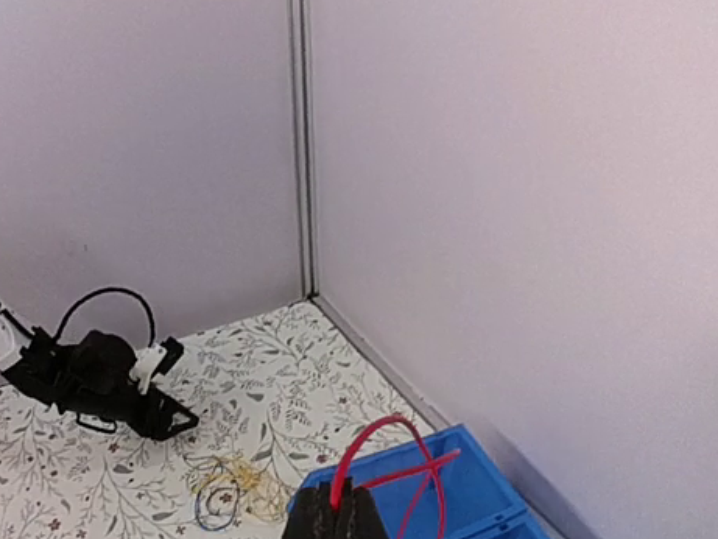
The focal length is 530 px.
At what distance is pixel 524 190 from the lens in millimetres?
556

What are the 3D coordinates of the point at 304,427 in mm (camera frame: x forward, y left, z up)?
(795, 82, -245)

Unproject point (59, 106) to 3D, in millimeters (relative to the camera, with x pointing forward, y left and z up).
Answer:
(737, 484, 260)

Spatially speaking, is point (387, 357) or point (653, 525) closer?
point (653, 525)

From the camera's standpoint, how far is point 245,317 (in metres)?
1.113

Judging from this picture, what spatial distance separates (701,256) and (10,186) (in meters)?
0.952

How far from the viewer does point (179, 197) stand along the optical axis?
92.1cm

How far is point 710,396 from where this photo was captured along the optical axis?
404 mm

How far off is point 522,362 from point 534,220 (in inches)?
7.22

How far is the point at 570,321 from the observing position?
1.786ft

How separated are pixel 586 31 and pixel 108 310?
0.914 m

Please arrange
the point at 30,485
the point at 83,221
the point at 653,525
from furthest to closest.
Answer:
1. the point at 83,221
2. the point at 30,485
3. the point at 653,525

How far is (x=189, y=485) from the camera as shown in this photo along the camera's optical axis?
68.4 centimetres

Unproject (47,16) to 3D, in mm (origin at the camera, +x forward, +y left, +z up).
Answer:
(660, 483, 389)

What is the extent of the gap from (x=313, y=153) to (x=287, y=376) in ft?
1.360

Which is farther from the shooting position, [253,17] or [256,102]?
[256,102]

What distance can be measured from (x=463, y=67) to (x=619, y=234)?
0.867 ft

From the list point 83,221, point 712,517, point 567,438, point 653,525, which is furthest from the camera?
point 83,221

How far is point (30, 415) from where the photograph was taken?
0.764 m

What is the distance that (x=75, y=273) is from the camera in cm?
87.7

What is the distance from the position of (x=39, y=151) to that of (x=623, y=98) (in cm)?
83.5

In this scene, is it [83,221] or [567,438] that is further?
[83,221]

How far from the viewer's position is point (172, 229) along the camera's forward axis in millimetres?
943
